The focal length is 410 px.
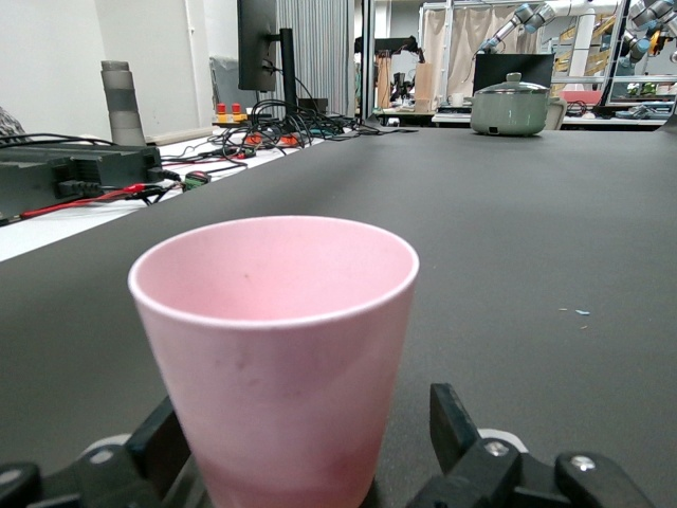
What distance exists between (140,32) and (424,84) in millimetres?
1855

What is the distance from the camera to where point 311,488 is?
0.10 metres

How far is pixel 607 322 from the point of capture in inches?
9.23

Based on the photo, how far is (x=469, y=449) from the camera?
10.9 centimetres

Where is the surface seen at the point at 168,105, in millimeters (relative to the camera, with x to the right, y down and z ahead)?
(-1058, -935, 2487)

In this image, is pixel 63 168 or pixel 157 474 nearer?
pixel 157 474

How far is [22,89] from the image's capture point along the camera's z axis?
2.02 m

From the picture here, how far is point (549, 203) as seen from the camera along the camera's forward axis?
0.49 metres

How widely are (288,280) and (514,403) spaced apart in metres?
0.11

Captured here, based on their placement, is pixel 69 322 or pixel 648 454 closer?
pixel 648 454

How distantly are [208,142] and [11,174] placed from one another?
0.82m

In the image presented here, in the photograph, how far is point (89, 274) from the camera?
0.992ft

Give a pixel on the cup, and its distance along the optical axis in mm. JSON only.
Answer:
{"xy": [280, 349], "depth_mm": 78}

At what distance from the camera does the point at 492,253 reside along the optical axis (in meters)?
0.34

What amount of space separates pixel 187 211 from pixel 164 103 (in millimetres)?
2388

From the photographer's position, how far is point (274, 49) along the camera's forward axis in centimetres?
133.6

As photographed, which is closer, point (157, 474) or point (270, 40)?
point (157, 474)

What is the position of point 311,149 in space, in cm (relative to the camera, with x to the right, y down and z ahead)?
(-7.4, -26.5, 99.9)
